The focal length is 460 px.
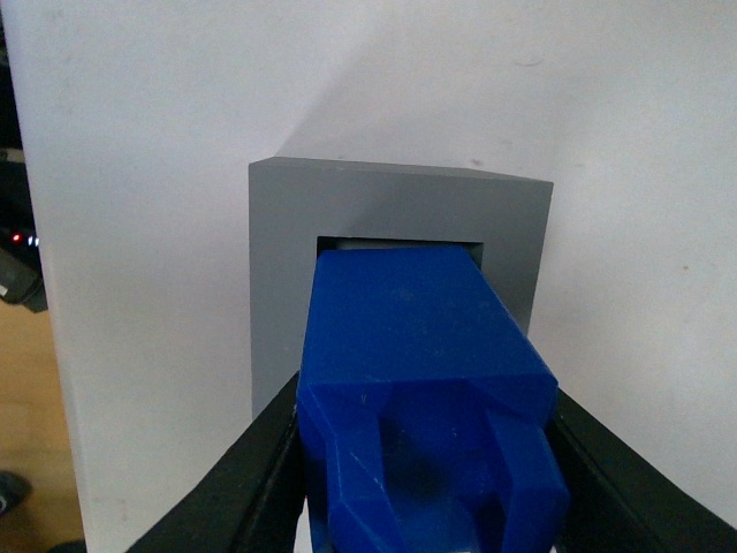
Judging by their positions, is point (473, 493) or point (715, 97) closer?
point (473, 493)

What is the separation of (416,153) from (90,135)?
0.141m

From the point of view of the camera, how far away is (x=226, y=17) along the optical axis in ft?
0.616

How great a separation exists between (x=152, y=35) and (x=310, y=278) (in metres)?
0.132

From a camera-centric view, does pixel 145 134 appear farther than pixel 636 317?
No

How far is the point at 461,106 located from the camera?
0.687 feet

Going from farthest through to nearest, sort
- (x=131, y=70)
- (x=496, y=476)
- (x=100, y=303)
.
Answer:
(x=100, y=303) → (x=131, y=70) → (x=496, y=476)

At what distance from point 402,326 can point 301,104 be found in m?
0.144

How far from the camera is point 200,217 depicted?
207 millimetres

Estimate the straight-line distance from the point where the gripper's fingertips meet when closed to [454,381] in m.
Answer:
0.027

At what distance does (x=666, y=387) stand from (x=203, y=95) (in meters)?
0.295

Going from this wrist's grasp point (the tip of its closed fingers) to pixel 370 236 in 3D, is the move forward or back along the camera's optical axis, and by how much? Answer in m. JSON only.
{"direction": "forward", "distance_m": 0.034}

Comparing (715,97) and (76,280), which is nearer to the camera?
(76,280)

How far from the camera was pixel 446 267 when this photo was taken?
0.394ft

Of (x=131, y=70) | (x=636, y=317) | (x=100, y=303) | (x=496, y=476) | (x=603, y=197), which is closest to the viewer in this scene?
(x=496, y=476)

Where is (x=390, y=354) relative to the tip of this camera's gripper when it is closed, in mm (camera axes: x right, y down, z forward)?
(-4, -10, -19)

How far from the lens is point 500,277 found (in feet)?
0.473

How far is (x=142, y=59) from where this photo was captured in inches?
7.38

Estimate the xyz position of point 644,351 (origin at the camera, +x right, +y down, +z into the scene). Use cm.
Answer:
(15.8, 4.0, 26.1)

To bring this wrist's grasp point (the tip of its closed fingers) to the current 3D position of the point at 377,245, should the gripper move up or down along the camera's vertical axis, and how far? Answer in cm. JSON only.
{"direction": "up", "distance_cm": 3.3}

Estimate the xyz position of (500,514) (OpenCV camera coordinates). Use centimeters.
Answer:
(2.2, 3.8, 7.5)

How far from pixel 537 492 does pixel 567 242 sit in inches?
7.55

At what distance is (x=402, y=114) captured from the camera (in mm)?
207

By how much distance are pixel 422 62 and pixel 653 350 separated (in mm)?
205

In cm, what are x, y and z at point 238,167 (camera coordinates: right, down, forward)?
(-5.8, -5.1, 20.3)

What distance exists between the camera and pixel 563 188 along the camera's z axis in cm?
22.7

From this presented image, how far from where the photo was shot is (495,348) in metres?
0.082
